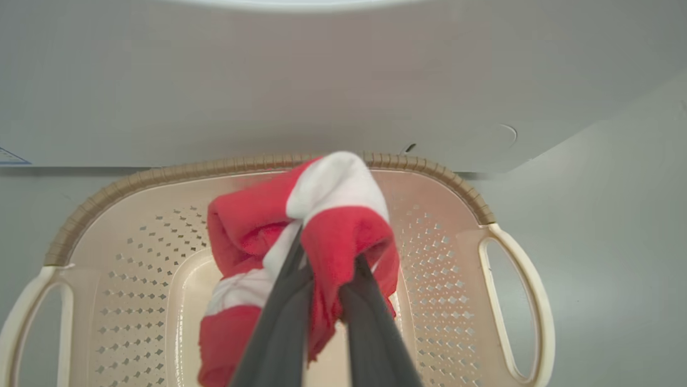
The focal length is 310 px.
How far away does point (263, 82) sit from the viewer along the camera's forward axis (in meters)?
0.182

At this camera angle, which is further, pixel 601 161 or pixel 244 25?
pixel 601 161

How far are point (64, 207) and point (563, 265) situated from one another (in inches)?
21.16

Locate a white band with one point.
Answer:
(238, 292)

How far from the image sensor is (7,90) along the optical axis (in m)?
0.162

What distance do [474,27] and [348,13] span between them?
6.6 centimetres

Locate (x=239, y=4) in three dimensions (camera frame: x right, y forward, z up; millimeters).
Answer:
(-46, 128, 83)

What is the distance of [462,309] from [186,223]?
0.700 ft

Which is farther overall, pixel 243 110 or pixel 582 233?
pixel 582 233

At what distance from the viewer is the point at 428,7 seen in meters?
0.140

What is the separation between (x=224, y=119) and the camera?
0.713 feet

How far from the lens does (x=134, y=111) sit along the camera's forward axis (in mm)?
198

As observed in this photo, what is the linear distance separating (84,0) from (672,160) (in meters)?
0.728

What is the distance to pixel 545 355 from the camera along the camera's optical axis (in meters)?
0.165

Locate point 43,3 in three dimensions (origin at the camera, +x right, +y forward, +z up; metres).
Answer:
(-0.127, 0.114, 0.080)

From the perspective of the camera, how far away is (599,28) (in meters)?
0.160

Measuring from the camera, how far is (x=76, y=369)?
0.584ft

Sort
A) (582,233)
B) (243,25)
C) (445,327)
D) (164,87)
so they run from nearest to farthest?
(243,25) < (164,87) < (445,327) < (582,233)
